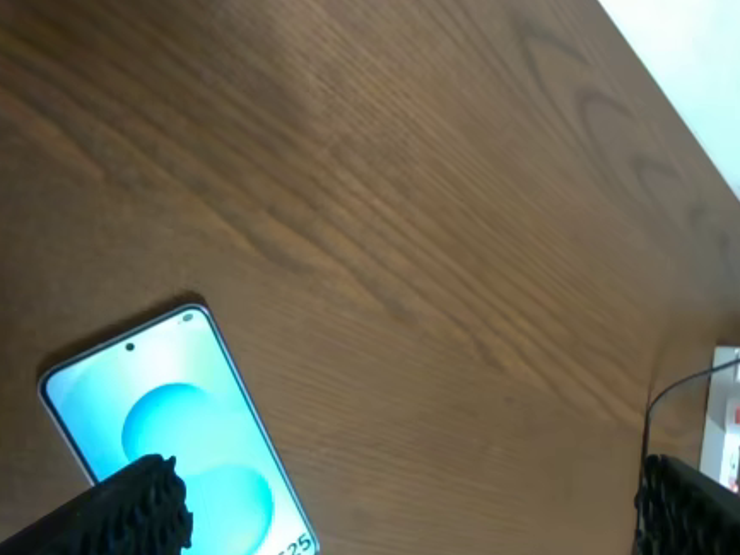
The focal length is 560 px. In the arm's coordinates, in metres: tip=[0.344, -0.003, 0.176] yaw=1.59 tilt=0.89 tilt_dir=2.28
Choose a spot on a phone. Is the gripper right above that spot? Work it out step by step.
Phone: at (152, 429)
Going straight down, the gripper lands at: (118, 393)
Offset right in the image ≈ 0.014 m
Offset up in the image ≈ -0.016 m
Image right, in the arm's axes = (cos(yaw), sin(yaw)) = (cos(1.59), sin(1.59)) = (-0.019, 1.000)
Image up, in the arm's axes = (-sin(yaw), cos(yaw)) = (-1.000, -0.019)
Move = offset right * image right + offset up * image up = 0.014 * (-0.019, 1.000) + (-0.016) * (-1.000, -0.019) = (0.016, 0.014) m
Goal = tip + move = (0.344, -0.003) + (0.016, 0.014) = (0.360, 0.011) m
Length of the move = sqrt(0.016^2 + 0.014^2) = 0.021 m
Lined up (within 0.02 m)? 0.021 >= 0.02, so no
